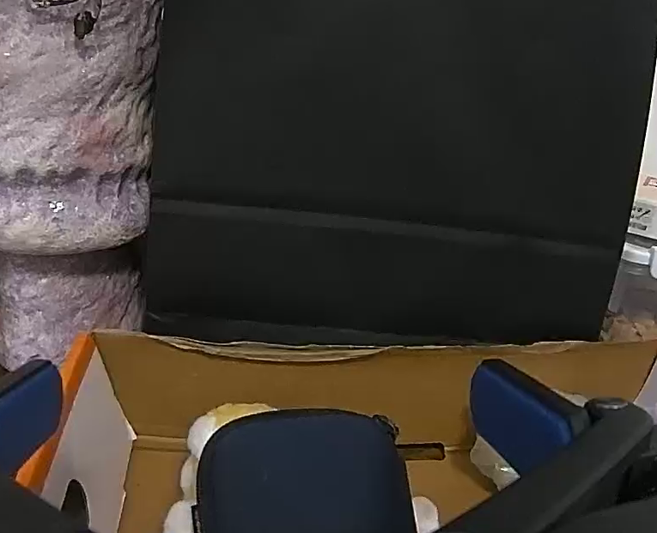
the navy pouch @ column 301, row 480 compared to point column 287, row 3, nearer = The navy pouch @ column 301, row 480
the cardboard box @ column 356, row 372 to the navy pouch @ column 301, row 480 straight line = 13.2 centimeters
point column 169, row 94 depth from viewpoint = 30.5 centimeters
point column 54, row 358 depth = 35.5 centimeters
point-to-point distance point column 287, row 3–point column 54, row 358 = 24.1 centimeters
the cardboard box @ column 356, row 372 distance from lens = 32.5 centimeters
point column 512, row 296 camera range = 33.9 centimeters
